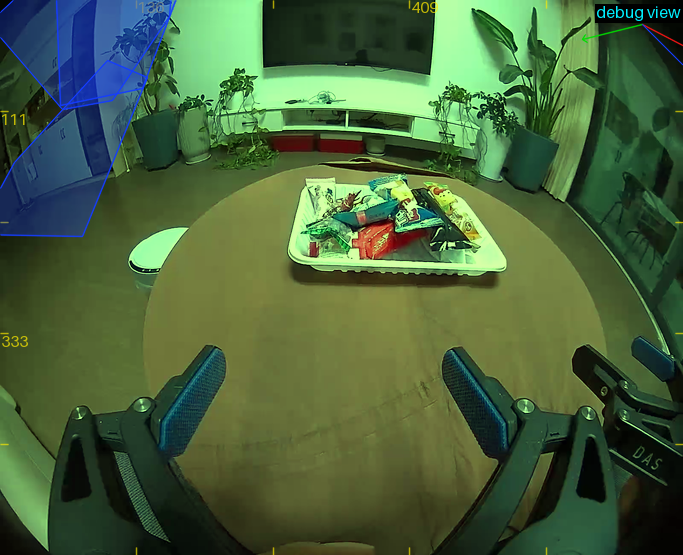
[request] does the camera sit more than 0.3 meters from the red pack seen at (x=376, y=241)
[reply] yes
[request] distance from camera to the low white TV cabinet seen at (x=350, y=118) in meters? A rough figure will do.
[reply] 1.9
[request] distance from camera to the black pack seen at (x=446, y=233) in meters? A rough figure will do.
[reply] 0.4
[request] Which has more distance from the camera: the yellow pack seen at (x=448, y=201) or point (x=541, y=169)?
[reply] point (x=541, y=169)
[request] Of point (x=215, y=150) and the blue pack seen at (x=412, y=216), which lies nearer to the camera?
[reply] blue pack seen at (x=412, y=216)
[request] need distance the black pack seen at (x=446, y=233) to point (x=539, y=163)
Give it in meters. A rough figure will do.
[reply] 2.3
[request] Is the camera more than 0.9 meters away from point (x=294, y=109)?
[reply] yes
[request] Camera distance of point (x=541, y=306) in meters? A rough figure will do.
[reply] 0.3
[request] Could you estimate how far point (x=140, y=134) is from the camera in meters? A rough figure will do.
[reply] 1.7
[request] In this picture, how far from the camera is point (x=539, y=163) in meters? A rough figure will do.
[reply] 1.7
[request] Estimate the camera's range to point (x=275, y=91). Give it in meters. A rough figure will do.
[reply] 1.8
